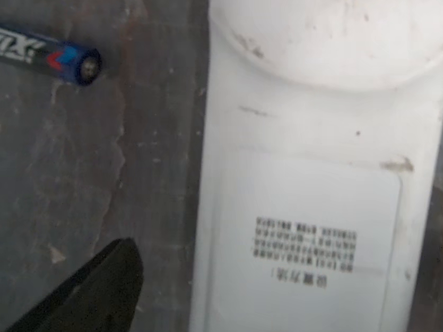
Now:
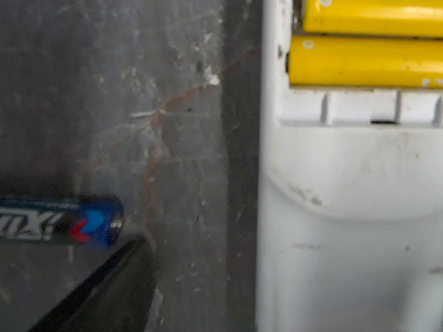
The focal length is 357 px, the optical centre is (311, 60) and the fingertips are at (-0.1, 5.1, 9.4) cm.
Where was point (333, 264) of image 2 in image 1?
[277, 136]
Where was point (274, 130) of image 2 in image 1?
out of view
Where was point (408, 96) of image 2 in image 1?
out of view
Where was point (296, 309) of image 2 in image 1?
[237, 180]
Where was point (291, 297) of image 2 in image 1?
[233, 165]
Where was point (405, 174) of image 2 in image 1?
[352, 36]
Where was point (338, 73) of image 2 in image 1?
out of view
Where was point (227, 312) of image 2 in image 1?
[182, 192]
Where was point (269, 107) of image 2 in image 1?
out of view
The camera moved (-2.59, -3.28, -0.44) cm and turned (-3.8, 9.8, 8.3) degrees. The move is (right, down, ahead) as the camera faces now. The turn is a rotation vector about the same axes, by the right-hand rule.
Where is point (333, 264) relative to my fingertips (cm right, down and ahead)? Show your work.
Same point in image 1: (277, 136)
Lens distortion: small
With the camera's turn undone = (277, 136) rotated by (3.8, -9.8, -8.3) degrees = (225, 122)
Parallax in y = 122 − 264 = -142 px
Pixels from centre = 122 − 60 = 62 px
Depth = (focal length × move down − pixels from centre × move ahead) / parallax = (357 × (-3.28) − 62 × (-0.44)) / (-142) = (-1170.96 − (-27.28)) / (-142) = -1143.68 / (-142) = 8.1 cm
Right of the camera ≈ 0.5 cm
Down from the camera ≈ 4.3 cm
Offset = (right, down, depth) − fingertips = (0.5, 4.3, 8.1) − (-0.1, 5.1, 9.4) = (0.6, -0.8, -1.3) cm
Between the fingers? maybe
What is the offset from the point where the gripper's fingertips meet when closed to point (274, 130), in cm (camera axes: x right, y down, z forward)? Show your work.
Same point in image 1: out of view, so can't triangulate
Depth ≈ 7.6 cm
Right of the camera = (x − centre x) × depth / focal length = (274 − 311) × 7.6 / 357 = -0.8 cm
Down from the camera = (y − centre y) × depth / focal length = (130 − 60) × 7.6 / 357 = 1.5 cm
Offset = (right, down, depth) − fingertips = (-0.8, 1.5, 7.6) − (-0.1, 5.1, 9.4) = (-0.7, -3.6, -1.8) cm
Between the fingers? no
